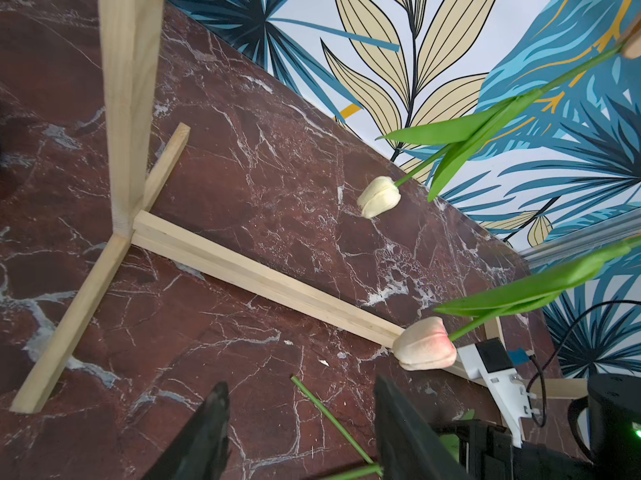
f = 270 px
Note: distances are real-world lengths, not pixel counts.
distance point <529, 65> to point <307, 188> = 0.41 meters
farther from lens, point <105, 438> or point <307, 188> = point <307, 188>
estimated depth of point <529, 65> = 0.46 meters
